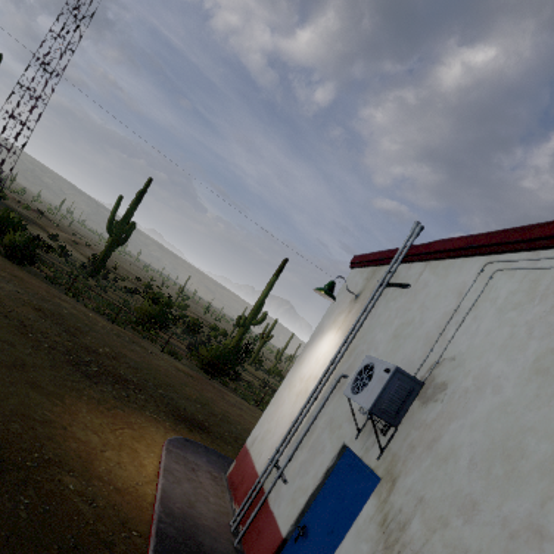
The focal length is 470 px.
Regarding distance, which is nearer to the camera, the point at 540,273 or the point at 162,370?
the point at 540,273

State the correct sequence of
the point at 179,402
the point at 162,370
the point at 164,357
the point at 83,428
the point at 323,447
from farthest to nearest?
1. the point at 164,357
2. the point at 162,370
3. the point at 179,402
4. the point at 83,428
5. the point at 323,447

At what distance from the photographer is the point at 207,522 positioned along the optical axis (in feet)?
21.1

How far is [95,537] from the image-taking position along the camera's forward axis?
4634 mm

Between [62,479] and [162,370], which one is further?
[162,370]

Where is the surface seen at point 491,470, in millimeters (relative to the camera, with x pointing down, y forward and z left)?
(1457, 3409, -1588)

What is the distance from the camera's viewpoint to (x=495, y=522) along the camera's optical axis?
309 cm

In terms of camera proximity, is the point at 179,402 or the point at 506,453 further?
the point at 179,402

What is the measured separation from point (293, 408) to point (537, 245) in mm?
4528

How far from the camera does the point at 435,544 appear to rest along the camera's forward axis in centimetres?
339

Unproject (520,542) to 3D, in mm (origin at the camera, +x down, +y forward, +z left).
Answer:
(1693, 2841, -1541)

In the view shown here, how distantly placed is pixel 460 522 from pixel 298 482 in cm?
299

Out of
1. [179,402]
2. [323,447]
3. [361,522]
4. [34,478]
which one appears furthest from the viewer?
[179,402]

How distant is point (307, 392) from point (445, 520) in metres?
4.26

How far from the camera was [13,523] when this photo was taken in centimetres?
414

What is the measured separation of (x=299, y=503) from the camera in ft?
18.3

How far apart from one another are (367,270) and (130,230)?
33688mm

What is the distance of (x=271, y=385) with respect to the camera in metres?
48.6

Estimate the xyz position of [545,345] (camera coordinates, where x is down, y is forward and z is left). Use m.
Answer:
(0.57, 3.77, -2.09)

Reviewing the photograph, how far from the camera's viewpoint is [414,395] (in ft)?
15.6

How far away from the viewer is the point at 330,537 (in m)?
4.71

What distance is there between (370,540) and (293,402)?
3.90 meters

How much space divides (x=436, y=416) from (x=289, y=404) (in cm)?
402
